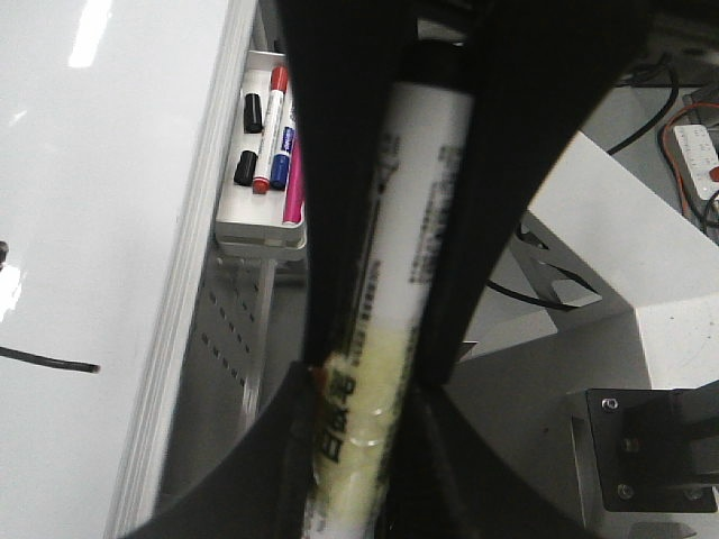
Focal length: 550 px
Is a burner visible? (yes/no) no
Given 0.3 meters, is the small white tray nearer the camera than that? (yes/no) no
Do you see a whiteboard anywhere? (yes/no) yes
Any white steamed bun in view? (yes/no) no
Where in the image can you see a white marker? (421, 203)
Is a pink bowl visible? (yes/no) no
